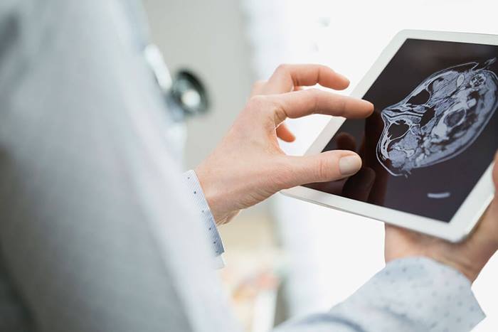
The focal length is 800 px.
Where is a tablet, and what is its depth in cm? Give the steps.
Pixel: (420, 136)
Edge pixels: (379, 220), (469, 34)
Apparent size = √((469 − 379)² + (220 − 34)²) = 207 px
Real size ≈ 17.0 cm
Depth = focal length × real size / apparent size = 800 × 17.0 / 207 = 65.7 cm
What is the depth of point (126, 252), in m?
0.43
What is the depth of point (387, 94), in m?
0.71
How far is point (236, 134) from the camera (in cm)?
73.5
